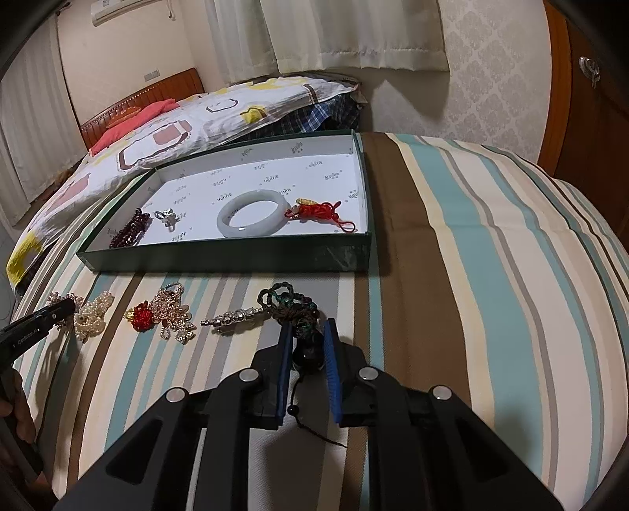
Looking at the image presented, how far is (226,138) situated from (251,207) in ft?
1.797

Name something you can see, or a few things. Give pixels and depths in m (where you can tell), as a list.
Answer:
- green box (235, 258): 0.166 m
- dark corded pendant (303, 333): 0.122 m
- bedspread (471, 276): 0.146 m
- bead strand (131, 232)

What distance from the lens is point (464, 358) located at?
0.111 metres

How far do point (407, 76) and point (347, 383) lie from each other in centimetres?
92.9

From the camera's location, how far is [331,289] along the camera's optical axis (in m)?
0.159

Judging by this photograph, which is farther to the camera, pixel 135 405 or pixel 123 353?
pixel 123 353

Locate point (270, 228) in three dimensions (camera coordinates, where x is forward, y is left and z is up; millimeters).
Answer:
(202, 31, 36)

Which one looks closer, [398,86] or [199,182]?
[199,182]

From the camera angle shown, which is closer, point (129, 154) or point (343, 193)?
point (343, 193)

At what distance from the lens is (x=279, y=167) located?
295 millimetres

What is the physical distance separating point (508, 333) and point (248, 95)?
989mm

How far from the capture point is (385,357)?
0.123 metres

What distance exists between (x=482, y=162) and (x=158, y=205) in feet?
1.533

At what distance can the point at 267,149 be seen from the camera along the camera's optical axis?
0.996ft

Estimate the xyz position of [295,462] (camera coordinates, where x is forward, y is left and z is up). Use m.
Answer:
(0.092, 0.006, -0.096)

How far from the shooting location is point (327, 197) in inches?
9.07

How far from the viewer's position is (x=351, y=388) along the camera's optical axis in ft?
0.244

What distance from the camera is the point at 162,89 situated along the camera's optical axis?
1.633 meters
